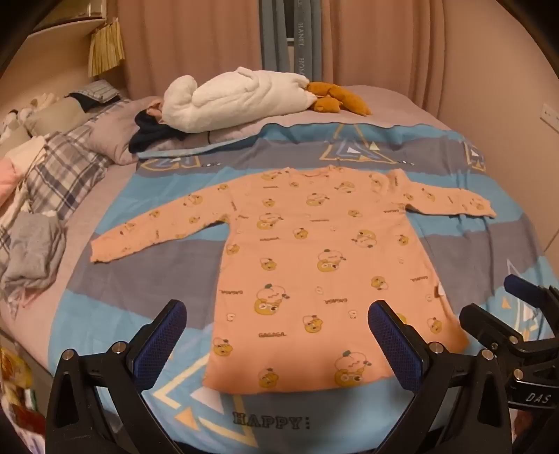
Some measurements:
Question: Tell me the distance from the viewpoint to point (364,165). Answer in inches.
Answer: approximately 21.0 in

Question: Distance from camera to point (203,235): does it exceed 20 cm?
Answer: yep

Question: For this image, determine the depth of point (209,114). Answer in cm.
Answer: approximately 55.6 cm

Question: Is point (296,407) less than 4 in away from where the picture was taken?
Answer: nope

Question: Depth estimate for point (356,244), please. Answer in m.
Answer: approximately 0.347 m

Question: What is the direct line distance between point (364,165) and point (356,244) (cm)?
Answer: approximately 30.0 cm

